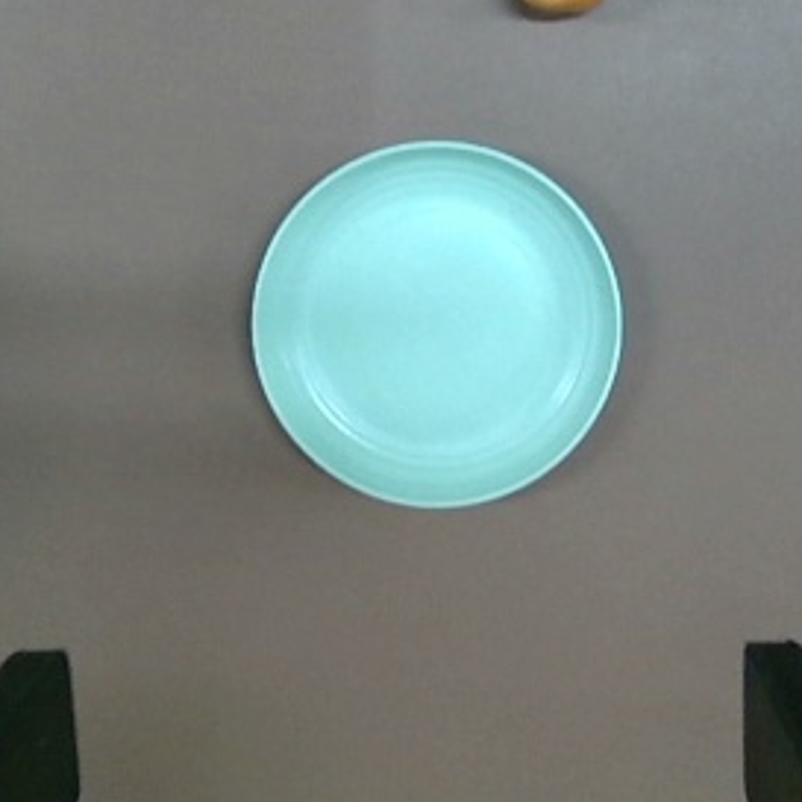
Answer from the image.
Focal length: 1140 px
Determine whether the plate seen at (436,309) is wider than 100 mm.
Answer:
yes
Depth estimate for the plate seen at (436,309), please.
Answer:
The camera is separated from the plate seen at (436,309) by 62.0 cm.
